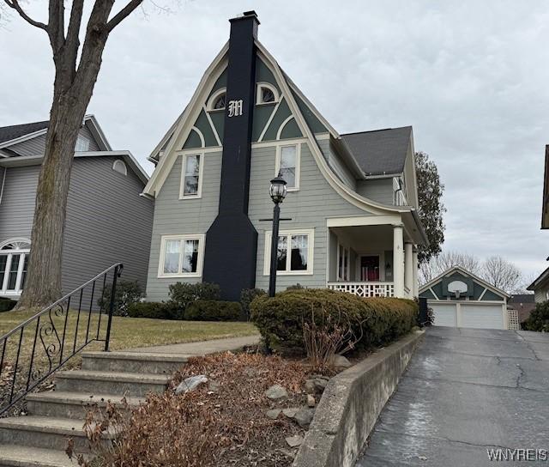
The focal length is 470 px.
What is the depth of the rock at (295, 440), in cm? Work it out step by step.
Edges: (285, 439), (303, 439)
Actual size ≈ 13.6 cm
Size in the image = 303 - 285 = 18 px
Depth = focal length * actual size / size in the image = 470 * 13.6 / 18 = 355.1 cm
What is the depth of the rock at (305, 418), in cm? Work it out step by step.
Edges: (310, 408), (301, 426)
Actual size ≈ 17.0 cm
Size in the image = sqrt((310 - 301)^2 + (426 - 408)^2) = 20 px
Depth = focal length * actual size / size in the image = 470 * 17.0 / 20 = 399.5 cm
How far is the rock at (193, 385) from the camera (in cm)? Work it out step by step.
Edges: (175, 393), (206, 375)
Actual size ≈ 33.9 cm
Size in the image = sqrt((206 - 175)^2 + (393 - 375)^2) = 36 px
Depth = focal length * actual size / size in the image = 470 * 33.9 / 36 = 442.6 cm
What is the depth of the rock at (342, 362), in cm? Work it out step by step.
Edges: (333, 363), (352, 363)
Actual size ≈ 19.8 cm
Size in the image = 352 - 333 = 19 px
Depth = focal length * actual size / size in the image = 470 * 19.8 / 19 = 489.8 cm
